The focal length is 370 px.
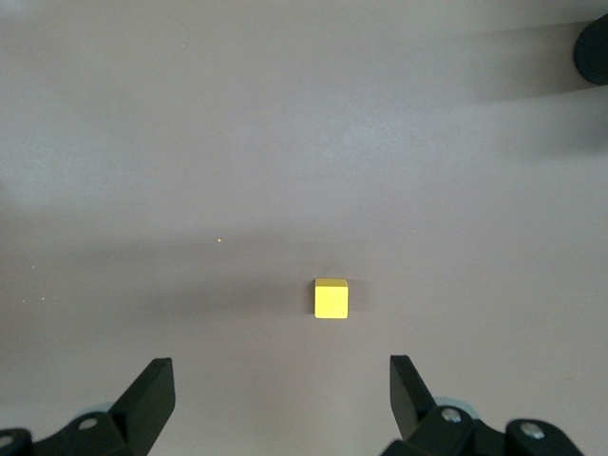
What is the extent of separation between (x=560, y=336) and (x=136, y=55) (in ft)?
2.686

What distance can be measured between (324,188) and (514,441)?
1.651ft

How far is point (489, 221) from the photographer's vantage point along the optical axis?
1.911 ft

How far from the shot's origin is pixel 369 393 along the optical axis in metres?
0.625

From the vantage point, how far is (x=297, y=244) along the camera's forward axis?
595mm

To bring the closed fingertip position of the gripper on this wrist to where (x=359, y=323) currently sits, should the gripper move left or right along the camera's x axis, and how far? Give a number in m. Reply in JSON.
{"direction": "right", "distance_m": 0.099}

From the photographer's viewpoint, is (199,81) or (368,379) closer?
(199,81)

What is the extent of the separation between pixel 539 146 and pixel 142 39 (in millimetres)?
635

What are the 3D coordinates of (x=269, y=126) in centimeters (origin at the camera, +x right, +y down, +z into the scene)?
(-5.8, -16.0, 57.1)

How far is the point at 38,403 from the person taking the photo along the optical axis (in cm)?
64.1

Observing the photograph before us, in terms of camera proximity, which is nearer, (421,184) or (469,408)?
(421,184)

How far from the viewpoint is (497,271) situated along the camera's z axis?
592mm

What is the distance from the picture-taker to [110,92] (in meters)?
0.570

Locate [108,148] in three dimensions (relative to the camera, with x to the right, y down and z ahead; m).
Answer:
(-0.315, -0.129, 0.582)

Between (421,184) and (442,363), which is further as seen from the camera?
(442,363)

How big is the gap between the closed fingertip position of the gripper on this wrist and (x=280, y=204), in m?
0.436

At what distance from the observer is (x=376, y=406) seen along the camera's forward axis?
62.8cm

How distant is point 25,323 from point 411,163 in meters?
0.699

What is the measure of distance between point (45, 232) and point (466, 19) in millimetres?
746

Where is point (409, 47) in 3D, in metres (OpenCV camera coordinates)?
(0.156, -0.276, 0.552)

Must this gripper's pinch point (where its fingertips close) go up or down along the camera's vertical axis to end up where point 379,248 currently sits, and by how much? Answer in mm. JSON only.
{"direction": "up", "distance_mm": 29}

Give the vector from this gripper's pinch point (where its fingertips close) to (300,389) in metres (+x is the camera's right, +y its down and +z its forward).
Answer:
(0.001, 0.213, 0.463)

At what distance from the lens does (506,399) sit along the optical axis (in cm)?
62.0

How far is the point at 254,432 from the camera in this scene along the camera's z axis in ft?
2.097

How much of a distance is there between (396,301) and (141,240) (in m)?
0.430
